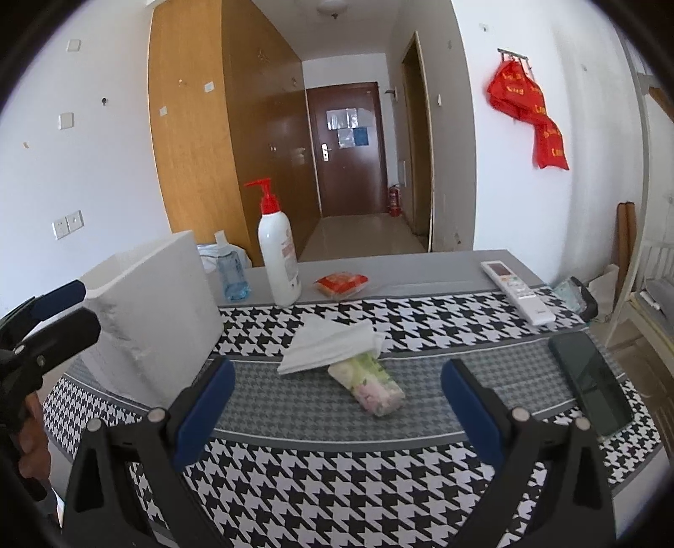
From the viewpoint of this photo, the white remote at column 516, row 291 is 33.0 cm away.
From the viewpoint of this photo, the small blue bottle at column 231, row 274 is 42.4 cm away.
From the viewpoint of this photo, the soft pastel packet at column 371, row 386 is 21.8 cm away.
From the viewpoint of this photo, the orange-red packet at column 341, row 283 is 40.5 cm away.
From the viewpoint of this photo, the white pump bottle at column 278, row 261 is 37.2 cm away.
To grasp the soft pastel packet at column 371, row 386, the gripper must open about 3.9 cm.
